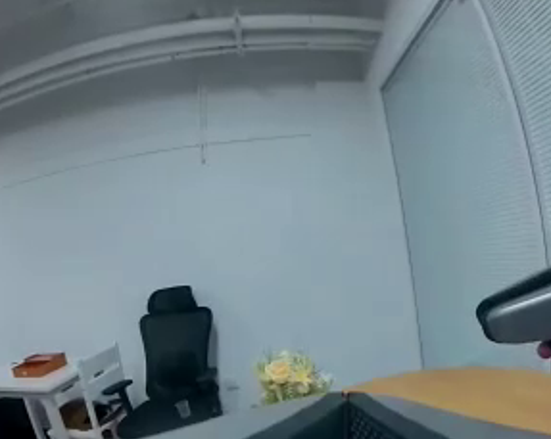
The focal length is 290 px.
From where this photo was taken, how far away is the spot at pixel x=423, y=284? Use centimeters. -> 169.0 centimeters
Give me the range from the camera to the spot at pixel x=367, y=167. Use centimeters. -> 215.1 centimeters
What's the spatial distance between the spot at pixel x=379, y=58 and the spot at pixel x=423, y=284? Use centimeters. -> 171.7 centimeters
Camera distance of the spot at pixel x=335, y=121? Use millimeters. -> 2256 millimeters
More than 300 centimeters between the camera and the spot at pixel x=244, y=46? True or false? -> false
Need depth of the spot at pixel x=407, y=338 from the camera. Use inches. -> 74.4 inches
